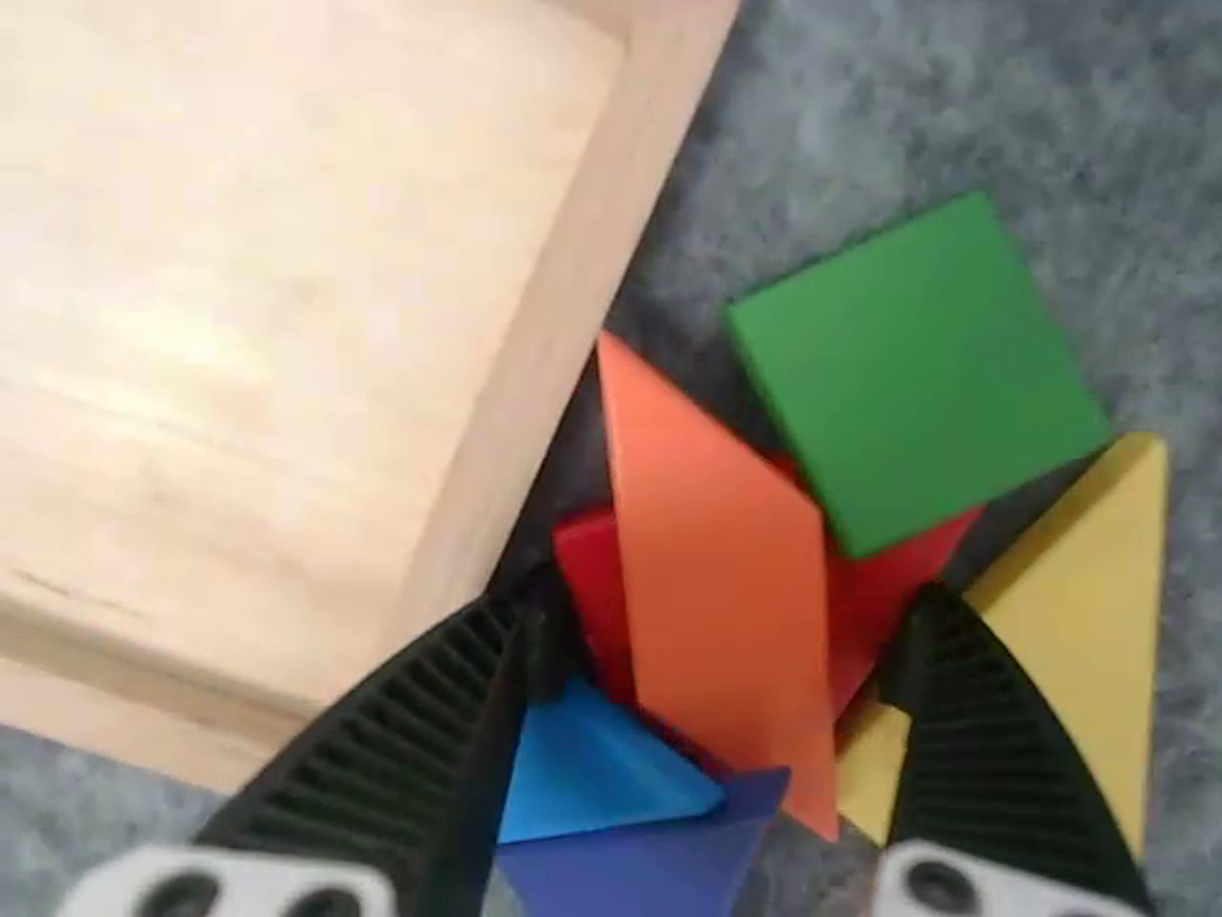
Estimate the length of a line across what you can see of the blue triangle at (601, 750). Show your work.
True size ≈ 1.8 cm
Endpoints: (592, 687), (613, 827)
Apparent size = √((613 - 592)² + (827 - 687)²) = 142 px
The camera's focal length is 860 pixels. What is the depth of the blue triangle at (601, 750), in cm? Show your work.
Depth = focal length · true size / apparent size = 860 · 1.8 / 142 = 10.9 cm
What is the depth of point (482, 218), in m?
0.110
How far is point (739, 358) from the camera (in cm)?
11.7
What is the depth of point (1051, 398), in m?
0.106
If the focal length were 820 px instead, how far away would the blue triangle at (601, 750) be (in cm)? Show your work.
Depth = focal length · true size / apparent size = 820 · 1.8 / 142 = 10.4 cm
